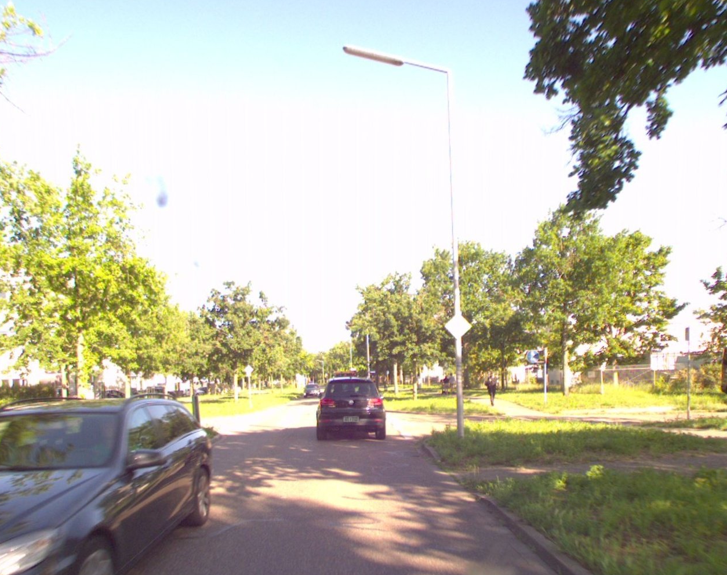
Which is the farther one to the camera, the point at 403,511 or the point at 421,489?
the point at 421,489

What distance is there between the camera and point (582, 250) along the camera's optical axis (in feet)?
97.2

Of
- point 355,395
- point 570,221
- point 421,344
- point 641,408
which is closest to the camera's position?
point 570,221

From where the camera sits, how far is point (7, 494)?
3.25 metres

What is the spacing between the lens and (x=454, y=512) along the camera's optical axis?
20.6 ft

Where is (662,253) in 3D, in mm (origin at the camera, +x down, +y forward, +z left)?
(-1772, 35058, -17885)

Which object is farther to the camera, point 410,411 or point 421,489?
point 410,411

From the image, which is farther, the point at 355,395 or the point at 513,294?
the point at 513,294

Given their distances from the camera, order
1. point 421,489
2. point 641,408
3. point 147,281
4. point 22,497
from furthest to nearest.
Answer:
point 641,408 → point 147,281 → point 421,489 → point 22,497

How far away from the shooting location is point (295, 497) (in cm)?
715

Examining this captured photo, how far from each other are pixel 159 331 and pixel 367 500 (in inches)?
1774

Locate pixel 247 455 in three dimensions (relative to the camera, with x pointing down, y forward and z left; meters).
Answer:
(3.50, 11.40, 2.46)

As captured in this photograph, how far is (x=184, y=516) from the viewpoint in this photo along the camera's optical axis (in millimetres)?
5937

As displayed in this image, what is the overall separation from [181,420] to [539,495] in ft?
12.9

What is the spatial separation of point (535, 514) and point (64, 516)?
4261mm

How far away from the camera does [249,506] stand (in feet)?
21.8

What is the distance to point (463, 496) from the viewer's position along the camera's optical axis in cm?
713

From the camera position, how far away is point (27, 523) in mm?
3304

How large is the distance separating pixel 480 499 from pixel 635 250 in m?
32.5

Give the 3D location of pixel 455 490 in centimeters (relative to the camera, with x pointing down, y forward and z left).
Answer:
(275, 743, -126)

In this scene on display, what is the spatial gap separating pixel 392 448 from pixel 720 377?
1054 inches

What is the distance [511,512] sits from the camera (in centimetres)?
588

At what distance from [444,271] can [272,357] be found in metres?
17.9
